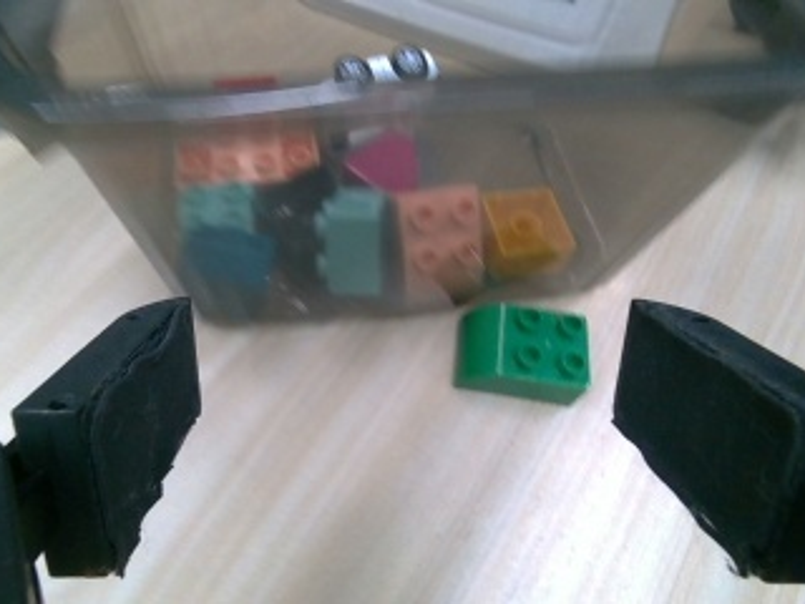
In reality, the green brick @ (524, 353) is 3.4 centimetres wide.
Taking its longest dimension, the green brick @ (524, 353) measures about 5.0 centimetres.
